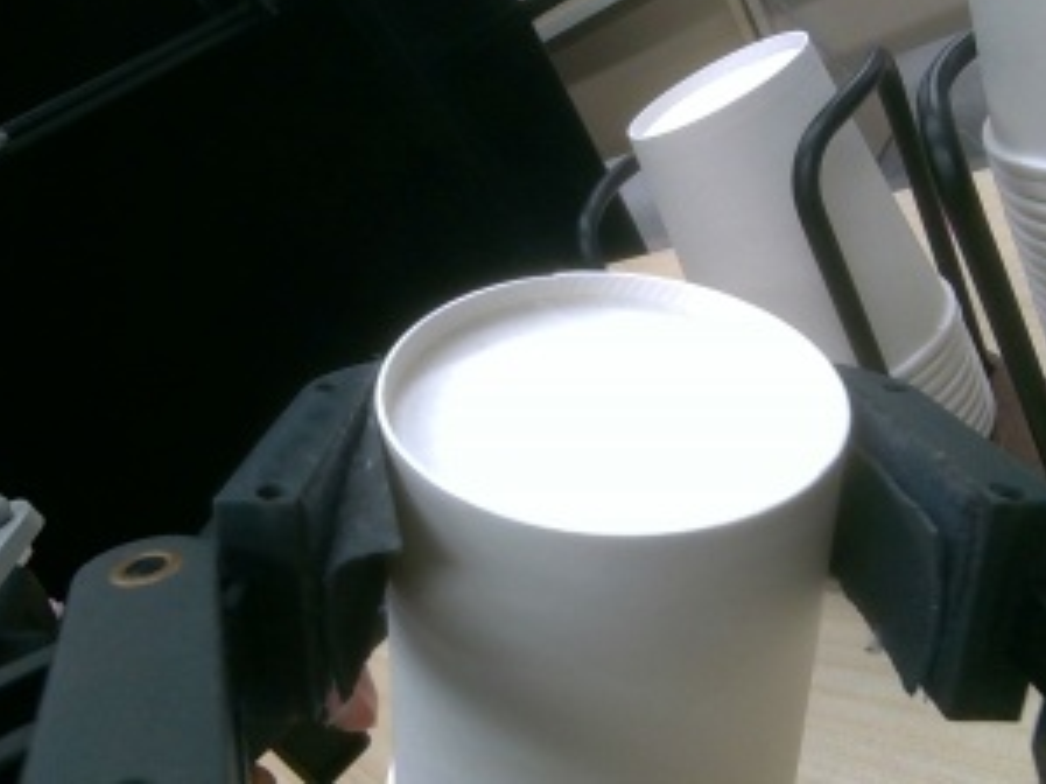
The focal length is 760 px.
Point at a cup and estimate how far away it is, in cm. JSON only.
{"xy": [617, 414], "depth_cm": 8.6}
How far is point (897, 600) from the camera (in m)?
0.079
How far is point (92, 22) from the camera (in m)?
1.241
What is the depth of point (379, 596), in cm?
7.9
